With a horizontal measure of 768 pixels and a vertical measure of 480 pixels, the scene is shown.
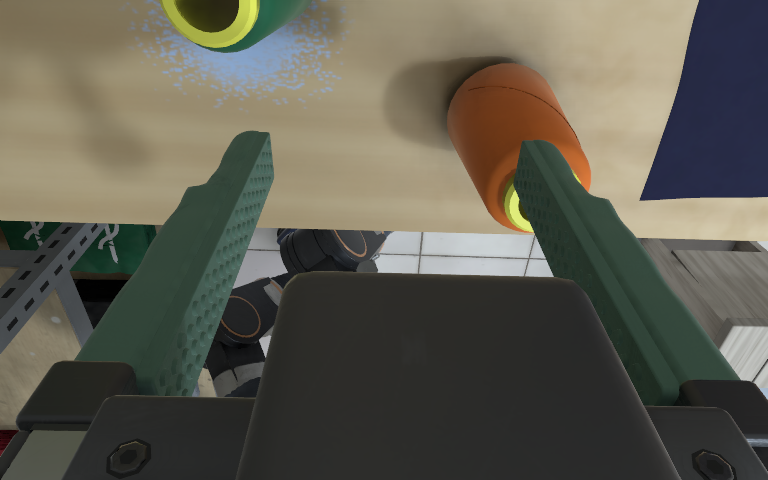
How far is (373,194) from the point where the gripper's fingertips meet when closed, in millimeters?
198

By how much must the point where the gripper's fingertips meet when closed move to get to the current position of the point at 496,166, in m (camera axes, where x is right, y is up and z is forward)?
(0.049, 0.007, 0.067)

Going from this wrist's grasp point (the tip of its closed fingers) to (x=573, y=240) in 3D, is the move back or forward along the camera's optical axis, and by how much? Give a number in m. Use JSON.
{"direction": "back", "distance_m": 0.048}

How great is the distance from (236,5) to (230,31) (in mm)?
93

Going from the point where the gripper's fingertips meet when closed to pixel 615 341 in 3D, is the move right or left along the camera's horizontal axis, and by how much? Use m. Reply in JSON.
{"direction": "right", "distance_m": 0.040}

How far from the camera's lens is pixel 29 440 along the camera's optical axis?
6.7 centimetres

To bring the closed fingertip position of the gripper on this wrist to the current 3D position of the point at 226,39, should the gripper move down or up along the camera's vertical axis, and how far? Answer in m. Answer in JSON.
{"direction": "up", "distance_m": 0.049}

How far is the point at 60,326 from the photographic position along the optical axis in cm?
79.4

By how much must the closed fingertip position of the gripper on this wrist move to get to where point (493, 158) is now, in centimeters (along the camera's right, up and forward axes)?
(4.8, 1.2, 7.0)

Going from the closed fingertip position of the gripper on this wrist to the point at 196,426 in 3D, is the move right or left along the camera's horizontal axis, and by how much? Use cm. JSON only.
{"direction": "left", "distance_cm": 2.6}

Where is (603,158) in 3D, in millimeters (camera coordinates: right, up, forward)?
(152, 57, 348)

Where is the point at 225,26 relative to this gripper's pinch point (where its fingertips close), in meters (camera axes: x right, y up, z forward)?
(-0.074, 0.068, 0.055)

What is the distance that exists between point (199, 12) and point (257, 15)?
4.1 centimetres

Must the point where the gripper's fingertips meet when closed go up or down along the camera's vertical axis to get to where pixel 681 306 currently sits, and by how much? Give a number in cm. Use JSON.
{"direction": "down", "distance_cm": 4.0}

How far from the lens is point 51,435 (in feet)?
0.223

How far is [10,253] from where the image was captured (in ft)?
2.467

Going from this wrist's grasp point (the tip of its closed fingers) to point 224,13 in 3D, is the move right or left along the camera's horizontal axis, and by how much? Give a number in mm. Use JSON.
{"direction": "left", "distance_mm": 80}

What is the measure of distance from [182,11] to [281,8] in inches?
1.52

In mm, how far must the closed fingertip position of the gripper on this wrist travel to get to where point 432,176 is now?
192

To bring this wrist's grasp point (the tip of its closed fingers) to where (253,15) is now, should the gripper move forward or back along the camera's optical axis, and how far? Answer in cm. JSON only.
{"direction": "forward", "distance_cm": 1.9}
